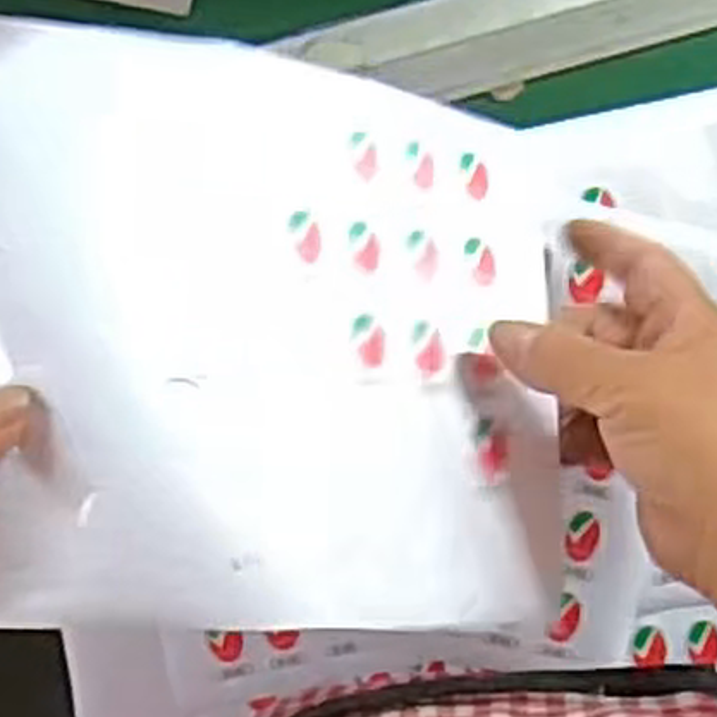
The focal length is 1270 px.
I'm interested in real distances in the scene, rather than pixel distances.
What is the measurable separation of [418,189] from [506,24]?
0.305ft

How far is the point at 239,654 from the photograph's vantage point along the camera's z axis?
50.5 centimetres

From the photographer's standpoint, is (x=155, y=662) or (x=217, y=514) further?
(x=155, y=662)

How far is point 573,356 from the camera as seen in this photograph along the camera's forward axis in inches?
15.65

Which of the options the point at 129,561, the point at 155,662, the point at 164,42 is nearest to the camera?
the point at 129,561

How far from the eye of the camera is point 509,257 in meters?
0.451

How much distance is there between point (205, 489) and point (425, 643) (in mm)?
165

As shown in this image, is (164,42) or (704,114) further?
(704,114)

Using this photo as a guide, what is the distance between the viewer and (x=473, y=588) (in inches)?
16.10

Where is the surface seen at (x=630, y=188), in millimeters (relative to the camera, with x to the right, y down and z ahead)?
(105, -66, 483)

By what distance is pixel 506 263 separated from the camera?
0.450m

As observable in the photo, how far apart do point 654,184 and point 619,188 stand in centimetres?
1.4

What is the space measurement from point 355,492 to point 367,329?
5.6cm

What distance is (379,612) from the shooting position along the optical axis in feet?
1.270

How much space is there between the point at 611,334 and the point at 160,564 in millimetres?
177

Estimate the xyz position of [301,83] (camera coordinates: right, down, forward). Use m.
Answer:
(-0.019, -0.093, 0.432)

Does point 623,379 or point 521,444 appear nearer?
point 623,379

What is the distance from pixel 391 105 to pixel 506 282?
7.5 centimetres

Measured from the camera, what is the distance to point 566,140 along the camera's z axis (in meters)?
0.480

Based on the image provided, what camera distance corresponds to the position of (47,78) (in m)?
0.387

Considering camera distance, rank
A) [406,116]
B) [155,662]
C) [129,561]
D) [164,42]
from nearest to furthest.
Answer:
1. [129,561]
2. [164,42]
3. [406,116]
4. [155,662]

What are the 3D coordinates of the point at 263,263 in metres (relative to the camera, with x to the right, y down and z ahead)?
(-0.030, -0.030, 0.407)

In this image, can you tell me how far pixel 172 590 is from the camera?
36.7 cm
